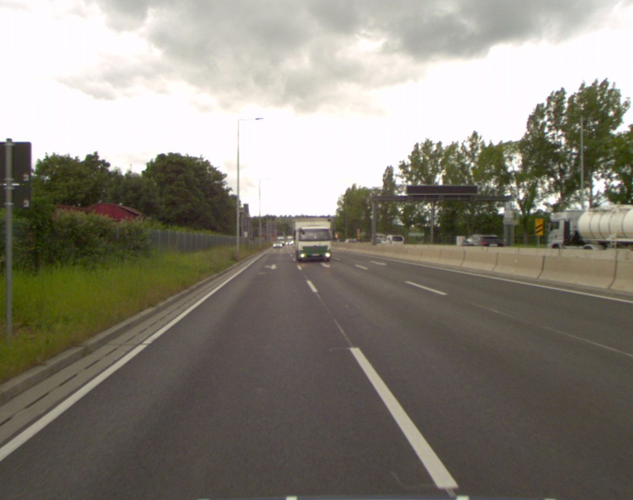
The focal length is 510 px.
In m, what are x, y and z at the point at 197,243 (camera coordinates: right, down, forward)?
(-10.07, -0.58, 41.71)

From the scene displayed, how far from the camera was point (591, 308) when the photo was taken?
10619 mm

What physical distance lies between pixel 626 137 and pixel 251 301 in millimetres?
43325

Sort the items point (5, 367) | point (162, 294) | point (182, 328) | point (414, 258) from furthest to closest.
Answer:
1. point (414, 258)
2. point (162, 294)
3. point (182, 328)
4. point (5, 367)

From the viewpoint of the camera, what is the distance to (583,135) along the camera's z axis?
163 feet

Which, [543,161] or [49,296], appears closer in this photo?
[49,296]

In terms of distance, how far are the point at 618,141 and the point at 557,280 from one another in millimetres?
42403

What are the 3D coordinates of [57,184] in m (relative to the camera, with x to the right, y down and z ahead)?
(-27.53, -6.94, 52.06)

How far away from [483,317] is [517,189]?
2437 inches

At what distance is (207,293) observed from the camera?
1608cm

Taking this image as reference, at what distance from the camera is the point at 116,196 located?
48.7 meters

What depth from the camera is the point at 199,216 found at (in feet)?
225

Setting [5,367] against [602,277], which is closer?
[5,367]

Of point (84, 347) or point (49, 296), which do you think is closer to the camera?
point (84, 347)

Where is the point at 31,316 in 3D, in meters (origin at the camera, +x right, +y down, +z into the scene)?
(-5.62, 1.30, 9.67)

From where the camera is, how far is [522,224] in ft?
220

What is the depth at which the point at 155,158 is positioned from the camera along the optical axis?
242ft

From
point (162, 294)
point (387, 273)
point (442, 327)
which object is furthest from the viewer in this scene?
point (387, 273)

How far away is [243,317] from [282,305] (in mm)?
1968

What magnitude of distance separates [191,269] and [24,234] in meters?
8.11

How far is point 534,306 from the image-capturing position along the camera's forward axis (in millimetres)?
11190

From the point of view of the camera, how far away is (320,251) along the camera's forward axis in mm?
36370

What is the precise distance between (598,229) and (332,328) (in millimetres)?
28339
